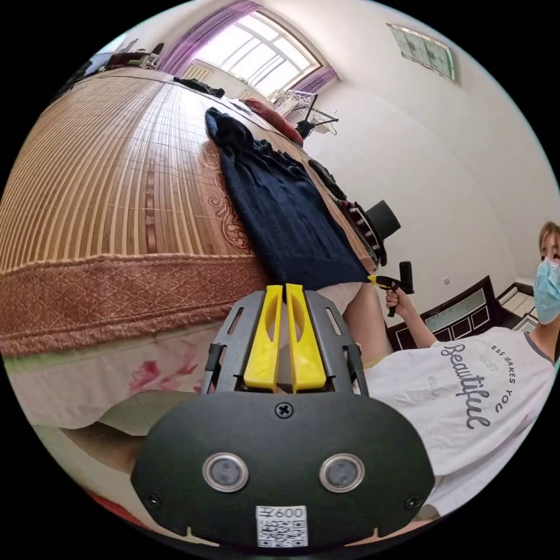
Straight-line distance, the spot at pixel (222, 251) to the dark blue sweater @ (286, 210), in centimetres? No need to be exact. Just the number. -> 25
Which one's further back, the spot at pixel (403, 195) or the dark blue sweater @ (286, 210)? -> spot at pixel (403, 195)
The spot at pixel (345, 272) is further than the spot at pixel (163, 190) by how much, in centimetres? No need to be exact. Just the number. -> 36
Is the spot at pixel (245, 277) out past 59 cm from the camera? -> nope
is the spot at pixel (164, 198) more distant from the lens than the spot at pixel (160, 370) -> yep
